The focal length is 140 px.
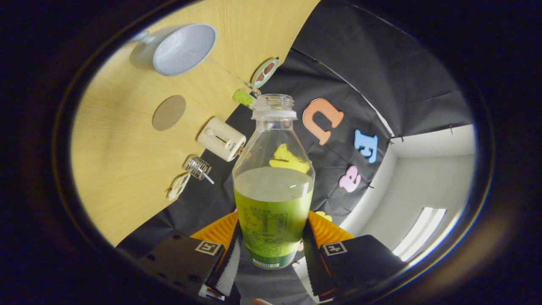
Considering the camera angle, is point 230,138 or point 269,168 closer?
point 269,168

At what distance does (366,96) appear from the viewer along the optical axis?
2.707 feet

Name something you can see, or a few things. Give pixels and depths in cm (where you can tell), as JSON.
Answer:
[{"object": "table", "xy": [118, 169]}, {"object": "bottle", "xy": [273, 186], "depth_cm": 9.0}]

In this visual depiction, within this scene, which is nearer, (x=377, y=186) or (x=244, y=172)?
(x=244, y=172)

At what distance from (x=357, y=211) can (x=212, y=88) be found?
1613 millimetres

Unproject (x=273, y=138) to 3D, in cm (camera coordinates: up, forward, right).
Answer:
(1.4, 10.1, -0.1)

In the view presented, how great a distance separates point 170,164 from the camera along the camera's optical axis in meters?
0.407

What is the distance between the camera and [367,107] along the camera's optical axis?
90.7 centimetres

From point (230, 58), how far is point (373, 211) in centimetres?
209.5

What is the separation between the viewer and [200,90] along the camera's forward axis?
1.023 ft

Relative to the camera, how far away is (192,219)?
2.212 ft

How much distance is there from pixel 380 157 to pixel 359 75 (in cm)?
92.1

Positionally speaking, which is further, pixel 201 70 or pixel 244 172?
pixel 201 70

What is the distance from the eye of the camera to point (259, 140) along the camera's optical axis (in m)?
0.103

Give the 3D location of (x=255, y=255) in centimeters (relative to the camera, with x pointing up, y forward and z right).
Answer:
(-13.0, 11.1, -2.2)

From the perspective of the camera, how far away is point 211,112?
48.5 centimetres

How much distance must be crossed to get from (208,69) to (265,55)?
358mm

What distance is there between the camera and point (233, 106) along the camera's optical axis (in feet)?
2.160
